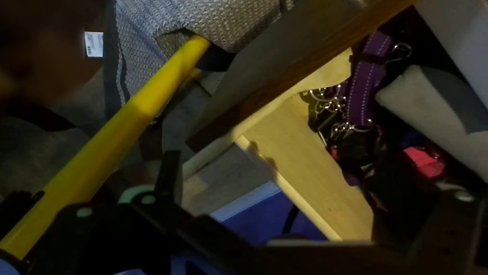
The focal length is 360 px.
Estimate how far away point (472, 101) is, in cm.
34.1
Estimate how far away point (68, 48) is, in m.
1.47
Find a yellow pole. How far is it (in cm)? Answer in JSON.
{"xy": [71, 188], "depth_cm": 51.4}
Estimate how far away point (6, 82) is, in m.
1.44
